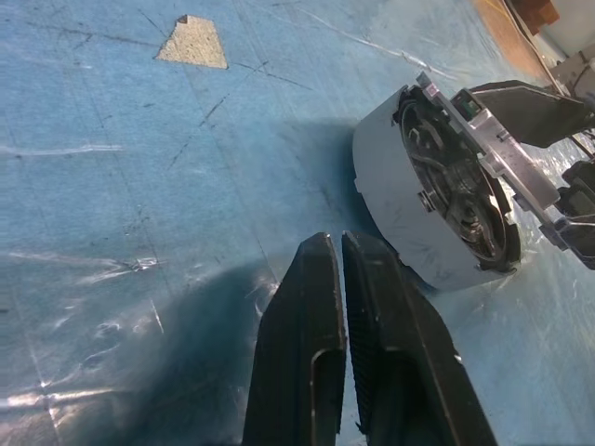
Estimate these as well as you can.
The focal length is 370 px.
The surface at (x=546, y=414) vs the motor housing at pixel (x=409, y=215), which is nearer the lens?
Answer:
motor housing at pixel (x=409, y=215)
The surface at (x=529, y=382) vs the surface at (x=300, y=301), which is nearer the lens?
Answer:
surface at (x=300, y=301)
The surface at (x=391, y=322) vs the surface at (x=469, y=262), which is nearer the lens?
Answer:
surface at (x=391, y=322)
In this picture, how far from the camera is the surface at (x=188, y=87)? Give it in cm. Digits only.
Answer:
12.6
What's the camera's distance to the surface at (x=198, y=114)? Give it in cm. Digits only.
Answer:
12.3
